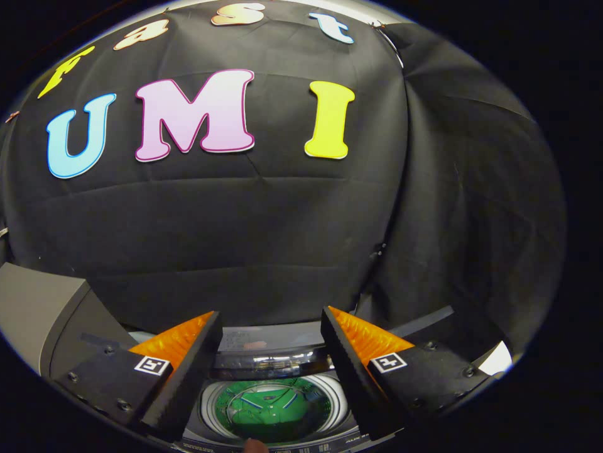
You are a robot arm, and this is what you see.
Operator: What is the true 3D distance from the spot at pixel (414, 282) to the spot at pixel (204, 195)?
Robot: 85 centimetres
Operator: Please tell me the depth of the spot at pixel (414, 282) as seen from the camera.
Robot: 72 centimetres
Operator: Where along the depth axis is the spot at pixel (102, 198), counting from the camera?
Robot: 41 centimetres
Operator: Could you estimate how far the spot at pixel (358, 278) is from the camera?
Robot: 90 centimetres
Operator: Give me the range from the camera to the spot at pixel (204, 195).
Robot: 54 centimetres
